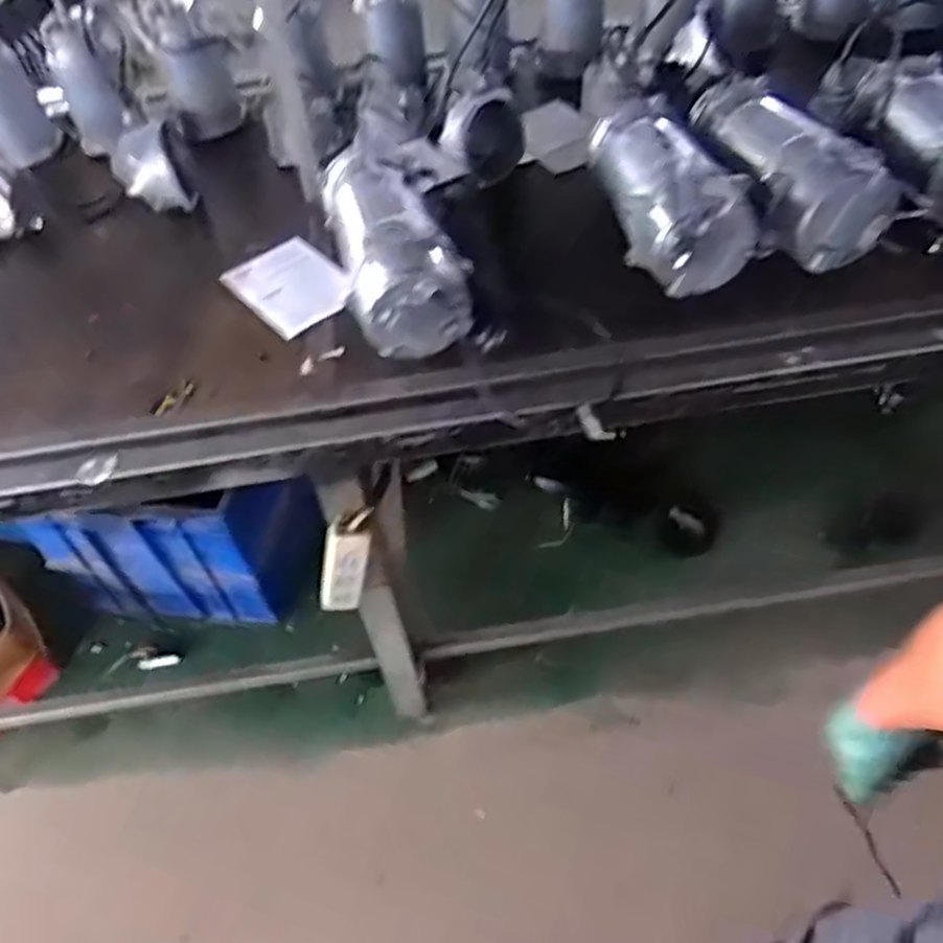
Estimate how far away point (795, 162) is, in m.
1.044
